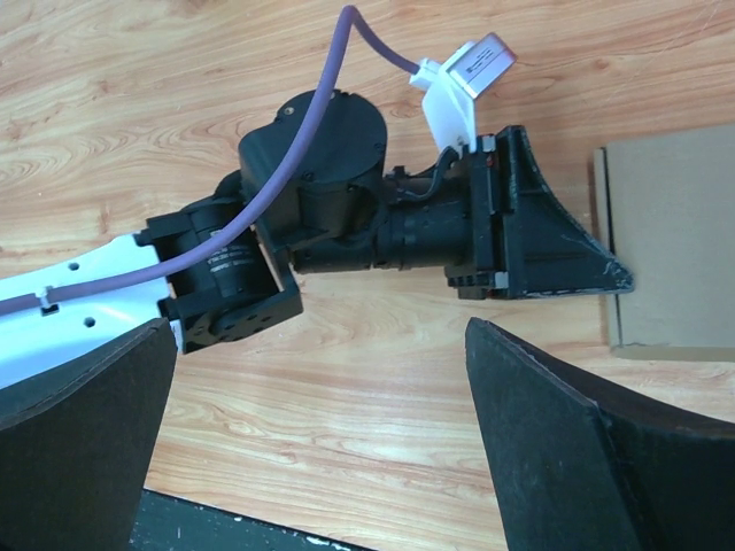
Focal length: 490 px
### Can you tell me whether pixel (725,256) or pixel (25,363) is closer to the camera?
Pixel (25,363)

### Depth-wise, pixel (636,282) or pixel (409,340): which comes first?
Pixel (636,282)

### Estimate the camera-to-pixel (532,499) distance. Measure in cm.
10.5 cm

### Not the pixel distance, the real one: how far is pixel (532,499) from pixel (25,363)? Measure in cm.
22.6 cm

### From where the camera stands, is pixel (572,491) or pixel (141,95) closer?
Pixel (572,491)

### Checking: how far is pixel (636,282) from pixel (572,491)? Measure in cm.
26.6 cm

